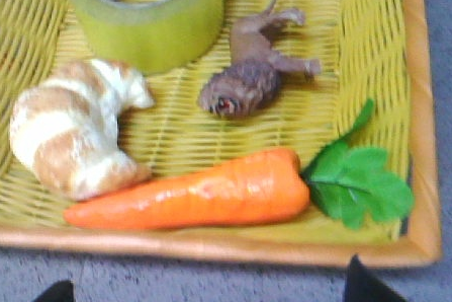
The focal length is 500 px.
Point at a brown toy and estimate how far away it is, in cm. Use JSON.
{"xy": [249, 84], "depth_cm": 31.3}
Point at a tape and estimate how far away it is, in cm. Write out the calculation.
Position in the image: (161, 35)
Edge pixels: (75, 9), (222, 9)
Apparent size = 222 - 75 = 147 px
Real size ≈ 10.3 cm
Depth = focal length × real size / apparent size = 500 × 10.3 / 147 = 35.0 cm
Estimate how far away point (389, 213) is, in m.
0.24
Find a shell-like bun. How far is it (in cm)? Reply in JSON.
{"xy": [65, 118], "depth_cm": 28.6}
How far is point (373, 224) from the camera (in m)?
0.25
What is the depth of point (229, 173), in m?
0.27
